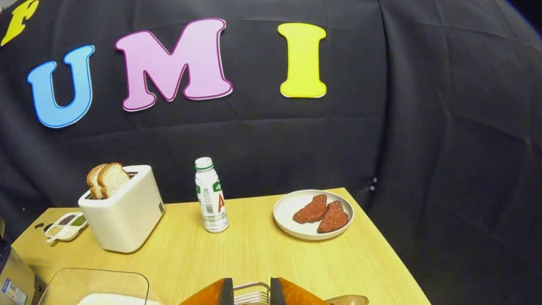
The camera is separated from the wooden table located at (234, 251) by 45 centimeters.
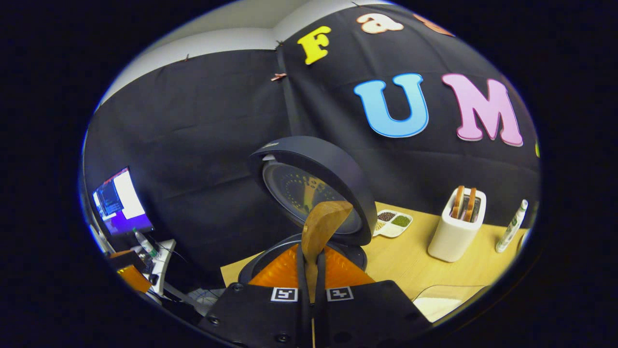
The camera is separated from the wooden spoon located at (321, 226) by 11 centimeters.
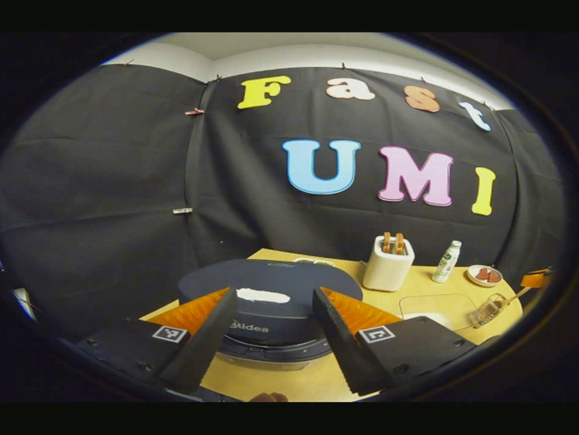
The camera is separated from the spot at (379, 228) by 85 centimeters.
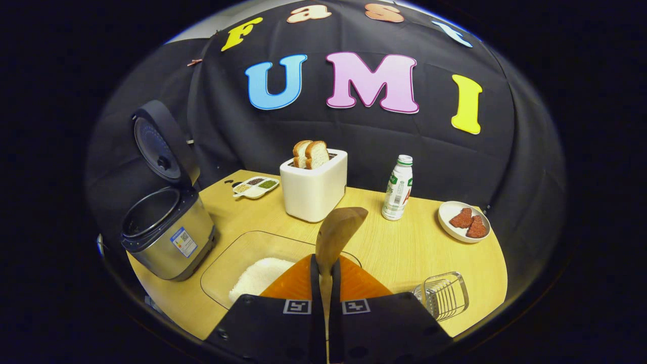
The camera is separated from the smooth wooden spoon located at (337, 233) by 10 centimeters.
